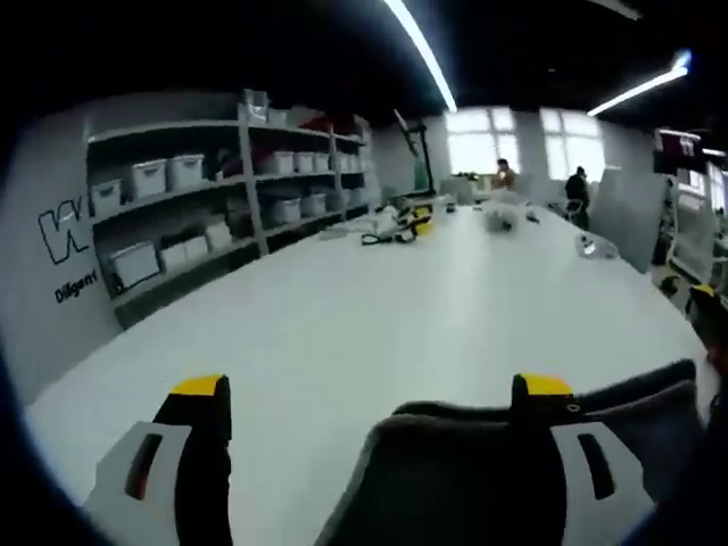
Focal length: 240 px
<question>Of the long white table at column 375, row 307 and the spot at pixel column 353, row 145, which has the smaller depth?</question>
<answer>long white table at column 375, row 307</answer>
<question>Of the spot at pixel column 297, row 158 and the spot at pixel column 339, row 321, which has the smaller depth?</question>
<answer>spot at pixel column 339, row 321</answer>
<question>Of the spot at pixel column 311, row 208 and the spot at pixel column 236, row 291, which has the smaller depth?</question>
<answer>spot at pixel column 236, row 291</answer>
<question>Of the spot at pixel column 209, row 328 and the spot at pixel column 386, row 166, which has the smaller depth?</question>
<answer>spot at pixel column 209, row 328</answer>
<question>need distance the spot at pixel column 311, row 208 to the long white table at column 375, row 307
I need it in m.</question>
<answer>2.8</answer>
